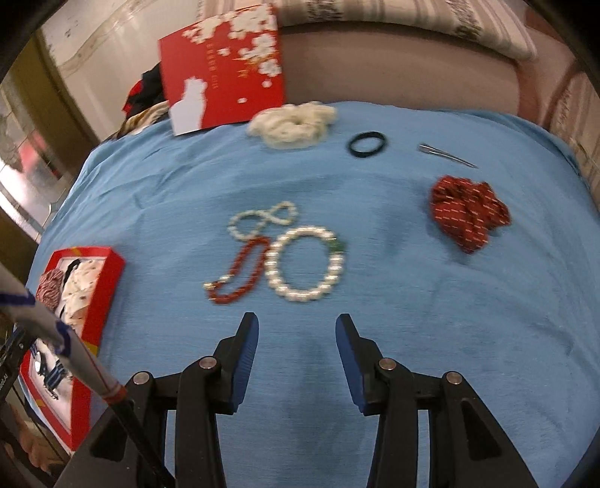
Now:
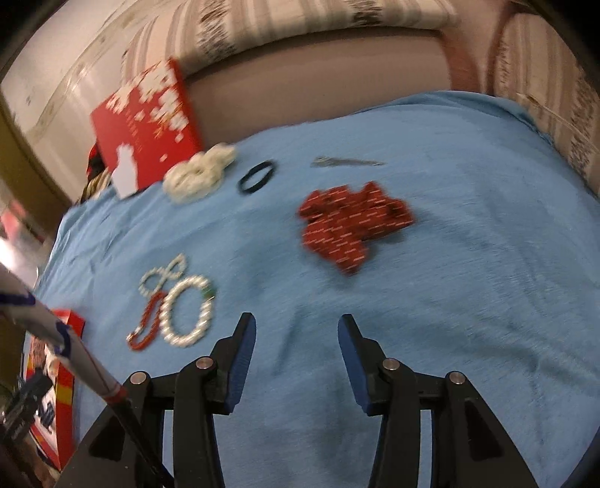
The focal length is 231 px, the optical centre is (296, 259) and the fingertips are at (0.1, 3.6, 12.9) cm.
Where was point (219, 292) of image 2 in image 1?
[350, 247]
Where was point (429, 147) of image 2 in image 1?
[507, 164]
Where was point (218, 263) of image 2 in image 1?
[344, 218]
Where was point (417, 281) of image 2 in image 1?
[521, 272]
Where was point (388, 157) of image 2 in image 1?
[479, 163]
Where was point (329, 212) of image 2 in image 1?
[464, 197]
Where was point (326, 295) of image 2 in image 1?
[454, 267]
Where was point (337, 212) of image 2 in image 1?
[472, 199]
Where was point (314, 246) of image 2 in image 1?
[447, 223]
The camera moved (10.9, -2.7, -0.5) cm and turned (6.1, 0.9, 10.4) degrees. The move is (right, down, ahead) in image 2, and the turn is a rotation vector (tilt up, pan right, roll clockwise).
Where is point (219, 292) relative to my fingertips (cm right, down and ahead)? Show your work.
In image 1: (350, 247)
Lens distortion: small
With the camera's turn undone = (350, 247) rotated by (-6.1, -0.9, -10.4) degrees = (345, 262)
Shift in x = 345 - 219 = 126 px
Pixels from centre = 345 - 296 = 49 px
Depth = (focal length × move right - pixels from centre × move ahead) / shift = (231 × 10.9 - 49 × (-0.5)) / 126 = (2517.9 - (-24.5)) / 126 = 2542.4 / 126 = 20.2 cm
Right of the camera ≈ -7.0 cm
Down from the camera ≈ 3.0 cm
Offset = (right, down, depth) - fingertips = (-7.0, 3.0, 20.2) - (0.1, 3.6, 12.9) = (-7.1, -0.6, 7.3) cm
Between the fingers? no
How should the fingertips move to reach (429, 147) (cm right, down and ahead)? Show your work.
In image 1: (507, 164)
Lens distortion: too large to triangulate
Depth by eye ≈ 23.2 cm
Right of the camera ≈ 17.0 cm
Down from the camera ≈ -14.1 cm
Offset = (right, down, depth) - fingertips = (17.0, -14.1, 23.2) - (0.1, 3.6, 12.9) = (16.9, -17.7, 10.3) cm
Between the fingers? no
